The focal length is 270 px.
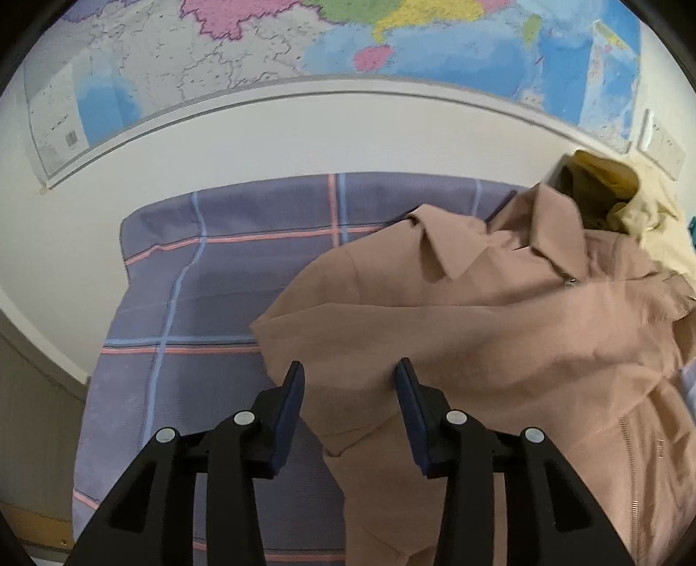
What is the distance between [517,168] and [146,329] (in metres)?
0.441

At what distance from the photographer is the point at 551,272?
0.205 meters

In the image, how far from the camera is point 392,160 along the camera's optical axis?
267 mm

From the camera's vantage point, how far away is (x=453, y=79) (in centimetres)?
19.7

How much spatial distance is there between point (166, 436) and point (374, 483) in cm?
9.6

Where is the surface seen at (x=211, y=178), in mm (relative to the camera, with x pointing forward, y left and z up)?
(262, 155, 121)

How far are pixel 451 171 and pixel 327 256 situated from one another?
0.196 m

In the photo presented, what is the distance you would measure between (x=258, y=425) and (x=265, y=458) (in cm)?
1.3

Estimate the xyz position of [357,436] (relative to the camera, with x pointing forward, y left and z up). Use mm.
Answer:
(119, -5, -77)

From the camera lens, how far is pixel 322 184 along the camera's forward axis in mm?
275

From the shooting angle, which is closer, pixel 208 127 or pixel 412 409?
pixel 412 409

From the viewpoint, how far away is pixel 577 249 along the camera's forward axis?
19.8cm

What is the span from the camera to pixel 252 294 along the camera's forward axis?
0.217 meters

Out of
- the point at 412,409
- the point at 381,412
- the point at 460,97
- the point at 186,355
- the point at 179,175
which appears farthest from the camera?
the point at 179,175

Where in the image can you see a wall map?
[348, 49]

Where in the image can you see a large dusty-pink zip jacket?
[480,331]

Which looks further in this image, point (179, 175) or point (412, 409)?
point (179, 175)

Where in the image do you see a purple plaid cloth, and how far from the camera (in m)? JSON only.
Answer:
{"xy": [207, 305], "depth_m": 0.209}

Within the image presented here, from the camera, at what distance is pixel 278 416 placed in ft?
0.256

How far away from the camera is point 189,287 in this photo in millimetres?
224
